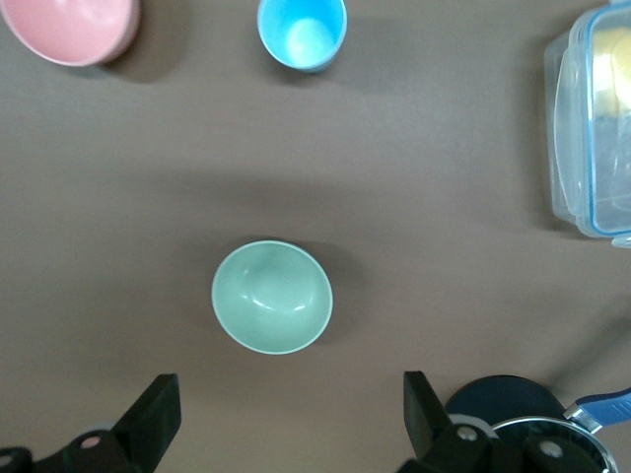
The side of the gripper that the green bowl at pixel (272, 295) is on is the left.
Along the tool axis, the green bowl at pixel (272, 295) sits beyond the tool tip by 308 millimetres.
The straight-line distance between the gripper tips and the blue bowl at pixel (303, 32) is 363 millimetres.
